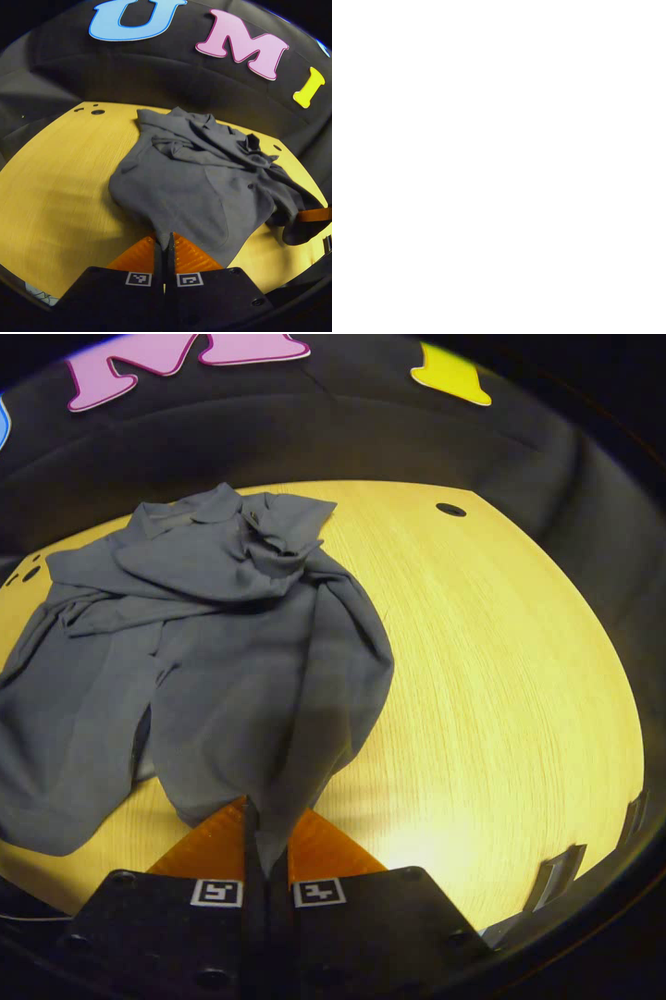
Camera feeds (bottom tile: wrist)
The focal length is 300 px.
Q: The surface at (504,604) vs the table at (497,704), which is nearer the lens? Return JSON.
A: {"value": "table at (497,704)"}
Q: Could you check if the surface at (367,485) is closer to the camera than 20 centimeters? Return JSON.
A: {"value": false}
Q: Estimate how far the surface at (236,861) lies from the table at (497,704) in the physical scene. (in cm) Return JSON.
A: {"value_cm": 23}
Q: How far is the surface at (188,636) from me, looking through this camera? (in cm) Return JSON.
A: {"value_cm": 25}
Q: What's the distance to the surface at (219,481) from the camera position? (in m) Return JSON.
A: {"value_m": 0.43}
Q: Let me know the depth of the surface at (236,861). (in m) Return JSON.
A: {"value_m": 0.08}
